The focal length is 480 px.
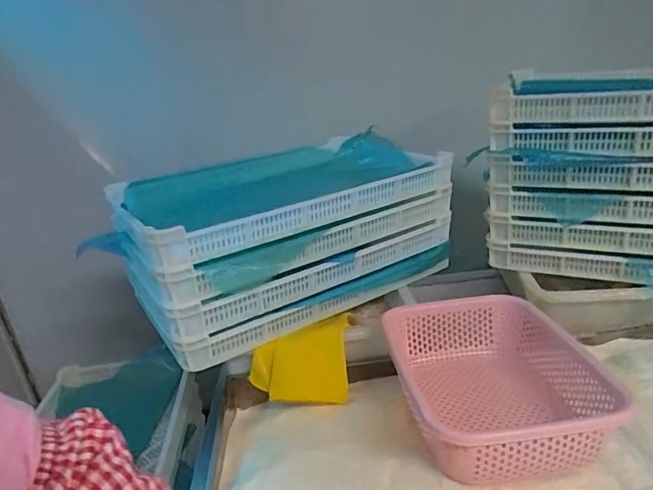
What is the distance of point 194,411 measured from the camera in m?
1.30

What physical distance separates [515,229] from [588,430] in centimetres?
43.5

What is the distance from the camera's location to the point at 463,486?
0.58 metres

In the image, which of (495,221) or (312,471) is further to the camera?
(495,221)

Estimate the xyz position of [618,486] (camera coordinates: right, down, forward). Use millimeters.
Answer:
(343, 283, 564)

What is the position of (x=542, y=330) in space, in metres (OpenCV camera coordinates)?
(0.320, 0.127, 0.713)

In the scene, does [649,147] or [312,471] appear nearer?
[312,471]

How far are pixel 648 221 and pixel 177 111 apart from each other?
3.013 feet

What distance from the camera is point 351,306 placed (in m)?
0.87

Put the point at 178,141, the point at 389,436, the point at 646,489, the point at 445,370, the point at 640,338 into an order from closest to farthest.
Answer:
the point at 646,489
the point at 389,436
the point at 445,370
the point at 640,338
the point at 178,141

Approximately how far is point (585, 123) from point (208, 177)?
65.3 cm

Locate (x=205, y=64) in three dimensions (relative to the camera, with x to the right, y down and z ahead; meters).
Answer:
(-0.203, -0.303, 0.807)

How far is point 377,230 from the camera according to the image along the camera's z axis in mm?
846

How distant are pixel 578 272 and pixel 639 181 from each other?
0.620 feet

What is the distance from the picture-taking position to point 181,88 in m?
0.94

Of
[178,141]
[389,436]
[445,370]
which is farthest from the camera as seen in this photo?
[178,141]

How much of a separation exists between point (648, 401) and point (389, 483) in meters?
0.39

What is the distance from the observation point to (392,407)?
2.423 ft

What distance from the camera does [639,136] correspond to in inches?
28.90

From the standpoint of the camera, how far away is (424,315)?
79.6cm

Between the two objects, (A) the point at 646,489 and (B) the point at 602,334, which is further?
(B) the point at 602,334

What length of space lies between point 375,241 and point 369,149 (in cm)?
23.9

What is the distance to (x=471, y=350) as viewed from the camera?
0.80 metres
